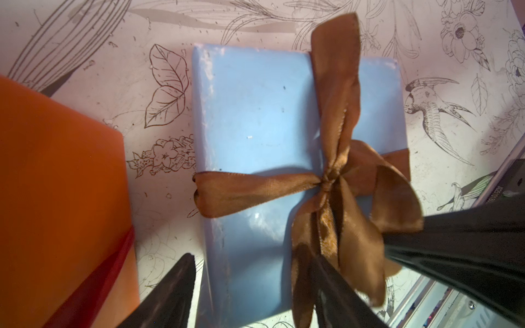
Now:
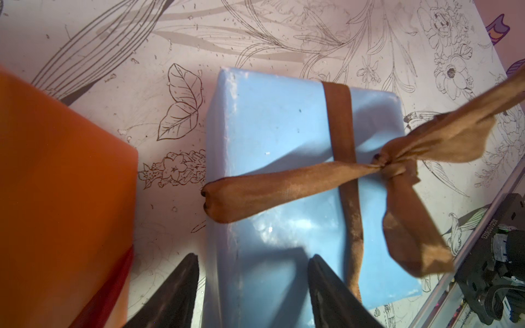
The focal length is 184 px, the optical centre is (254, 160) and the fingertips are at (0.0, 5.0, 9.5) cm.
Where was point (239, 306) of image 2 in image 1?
[228, 291]
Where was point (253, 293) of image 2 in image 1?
[240, 278]
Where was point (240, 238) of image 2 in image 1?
[225, 226]
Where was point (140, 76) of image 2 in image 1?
[120, 61]
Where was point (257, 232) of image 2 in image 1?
[243, 219]
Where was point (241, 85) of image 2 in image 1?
[216, 63]
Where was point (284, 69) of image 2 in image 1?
[275, 42]
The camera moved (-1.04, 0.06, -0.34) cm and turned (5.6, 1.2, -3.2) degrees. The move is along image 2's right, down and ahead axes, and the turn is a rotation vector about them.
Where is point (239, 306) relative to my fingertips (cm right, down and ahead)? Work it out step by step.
Same point in image 1: (228, 291)
Lens distortion: small
Without the rotation = (228, 291) rotated by (-5.6, -1.2, 3.2) degrees = (213, 319)
Shift in x = 213 - 239 = -26 px
Pixels from centre = 213 - 254 = -41 px
Depth = (focal length × move right - pixels from centre × move ahead) / shift = (184 × (-1.04) - (-41) × (-0.34)) / (-26) = (-191.36 - 13.94) / (-26) = -205.3 / (-26) = 7.9 cm
Right of the camera ≈ -0.6 cm
Down from the camera ≈ 5.8 cm
From the fingertips = (right, down, depth) - fingertips = (-0.6, 5.8, 7.9) - (0.0, 5.0, 9.5) = (-0.6, 0.8, -1.6) cm
Between the fingers? yes
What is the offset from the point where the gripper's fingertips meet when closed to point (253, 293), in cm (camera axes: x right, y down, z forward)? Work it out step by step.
Same point in image 1: (240, 278)
Lens distortion: small
Without the rotation = (240, 278) rotated by (-5.6, -1.2, 3.2) degrees = (227, 304)
Shift in x = 227 - 253 = -26 px
Pixels from centre = 227 - 254 = -27 px
Depth = (focal length × move right - pixels from centre × move ahead) / shift = (184 × (-1.04) - (-27) × (-0.34)) / (-26) = (-191.36 - 9.18) / (-26) = -200.54 / (-26) = 7.7 cm
Right of the camera ≈ 0.0 cm
Down from the camera ≈ 5.2 cm
From the fingertips = (right, down, depth) - fingertips = (0.0, 5.2, 7.7) - (0.0, 5.0, 9.5) = (0.0, 0.2, -1.8) cm
Between the fingers? yes
